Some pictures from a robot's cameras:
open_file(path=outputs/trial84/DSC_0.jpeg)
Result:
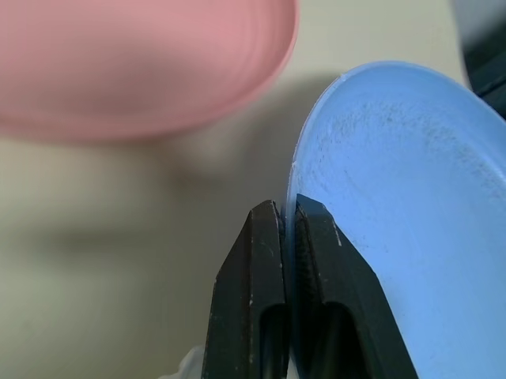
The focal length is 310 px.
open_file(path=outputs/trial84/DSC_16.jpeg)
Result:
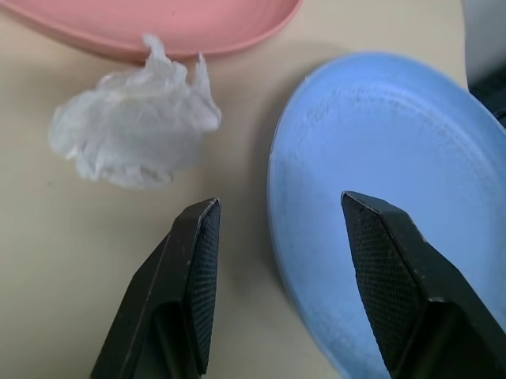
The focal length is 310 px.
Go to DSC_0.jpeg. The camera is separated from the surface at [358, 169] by 5.4 in.
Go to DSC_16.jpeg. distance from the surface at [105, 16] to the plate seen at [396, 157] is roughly 7.4 in
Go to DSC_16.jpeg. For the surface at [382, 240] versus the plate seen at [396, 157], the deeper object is the plate seen at [396, 157].
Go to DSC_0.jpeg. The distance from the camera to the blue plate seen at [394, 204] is 5.7 in.
